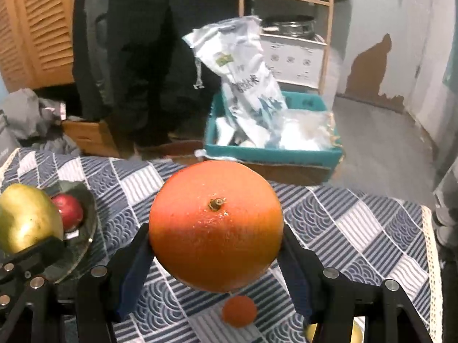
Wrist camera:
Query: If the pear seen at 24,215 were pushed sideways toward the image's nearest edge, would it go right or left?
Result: Left
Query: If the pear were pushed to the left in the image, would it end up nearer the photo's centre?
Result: No
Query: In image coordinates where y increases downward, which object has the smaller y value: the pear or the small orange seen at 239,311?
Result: The pear
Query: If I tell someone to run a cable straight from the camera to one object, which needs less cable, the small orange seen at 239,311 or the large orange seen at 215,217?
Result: The large orange
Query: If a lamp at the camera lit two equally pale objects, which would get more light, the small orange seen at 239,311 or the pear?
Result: The pear
